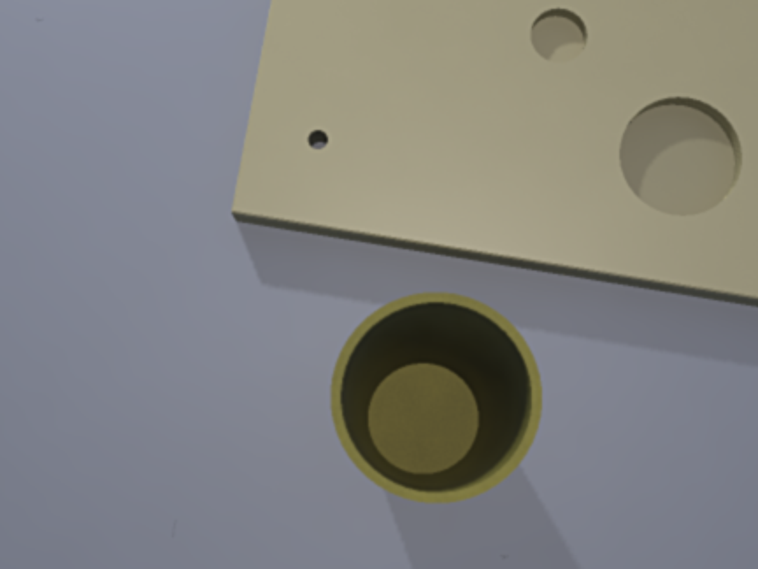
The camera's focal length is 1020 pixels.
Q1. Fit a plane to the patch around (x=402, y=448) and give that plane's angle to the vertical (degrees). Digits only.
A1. 90

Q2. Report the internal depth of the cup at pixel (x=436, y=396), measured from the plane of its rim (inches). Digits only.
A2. 3

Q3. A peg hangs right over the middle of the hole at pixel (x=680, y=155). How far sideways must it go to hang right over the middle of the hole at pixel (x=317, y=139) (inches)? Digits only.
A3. 4

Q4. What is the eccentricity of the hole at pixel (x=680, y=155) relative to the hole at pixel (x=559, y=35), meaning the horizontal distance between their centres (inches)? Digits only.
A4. 2

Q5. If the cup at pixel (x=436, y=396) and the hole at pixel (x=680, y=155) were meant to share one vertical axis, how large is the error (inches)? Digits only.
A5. 4

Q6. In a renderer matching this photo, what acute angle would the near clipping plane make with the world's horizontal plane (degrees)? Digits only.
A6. 12

